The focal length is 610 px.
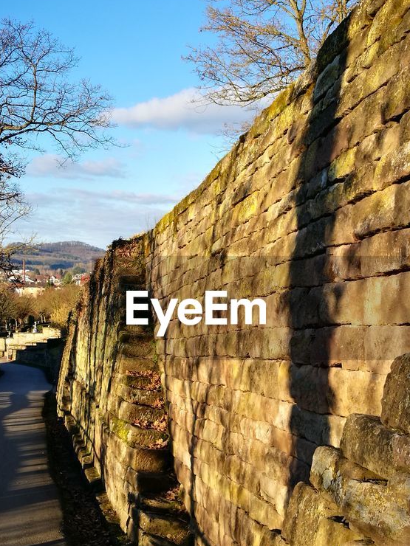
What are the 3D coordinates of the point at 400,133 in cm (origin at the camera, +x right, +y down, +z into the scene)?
(93, -67, 298)

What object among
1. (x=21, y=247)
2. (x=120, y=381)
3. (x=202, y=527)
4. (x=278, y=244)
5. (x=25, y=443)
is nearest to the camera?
(x=278, y=244)

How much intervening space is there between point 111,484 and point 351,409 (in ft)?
23.6

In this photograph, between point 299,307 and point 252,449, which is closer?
point 299,307

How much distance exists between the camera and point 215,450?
606 cm

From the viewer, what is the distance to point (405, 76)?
9.76ft

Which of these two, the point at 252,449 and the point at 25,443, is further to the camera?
the point at 25,443

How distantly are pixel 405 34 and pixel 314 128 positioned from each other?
114 cm

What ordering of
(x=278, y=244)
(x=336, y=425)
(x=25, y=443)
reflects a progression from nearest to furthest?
(x=336, y=425) → (x=278, y=244) → (x=25, y=443)

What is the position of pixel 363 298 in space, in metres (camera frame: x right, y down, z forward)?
(0.84, 0.14, 3.26)

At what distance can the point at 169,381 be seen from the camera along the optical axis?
8.80 m

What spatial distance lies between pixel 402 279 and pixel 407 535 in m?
1.27

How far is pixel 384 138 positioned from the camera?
10.3 feet

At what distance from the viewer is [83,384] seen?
16255 millimetres

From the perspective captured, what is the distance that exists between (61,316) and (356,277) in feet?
184

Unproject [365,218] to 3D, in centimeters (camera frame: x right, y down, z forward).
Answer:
(85, -28, 327)

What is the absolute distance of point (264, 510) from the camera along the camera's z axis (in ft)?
15.2

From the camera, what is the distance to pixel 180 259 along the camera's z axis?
860cm

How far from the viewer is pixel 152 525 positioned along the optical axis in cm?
682

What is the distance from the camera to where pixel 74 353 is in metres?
20.6

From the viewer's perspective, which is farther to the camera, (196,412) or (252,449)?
(196,412)

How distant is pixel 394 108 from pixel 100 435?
9442mm

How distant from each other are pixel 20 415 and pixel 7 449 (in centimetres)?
670
